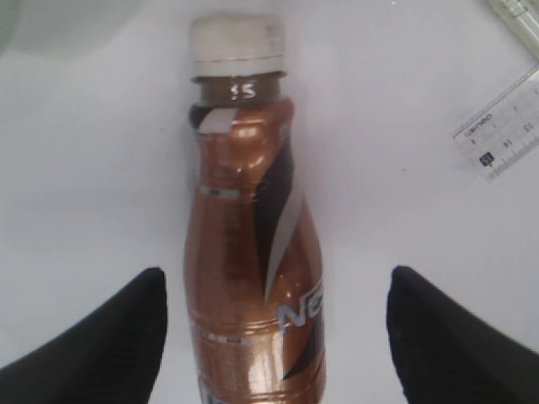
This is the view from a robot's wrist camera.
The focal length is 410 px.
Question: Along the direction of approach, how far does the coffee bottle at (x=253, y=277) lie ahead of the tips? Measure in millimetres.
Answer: About 21 millimetres.

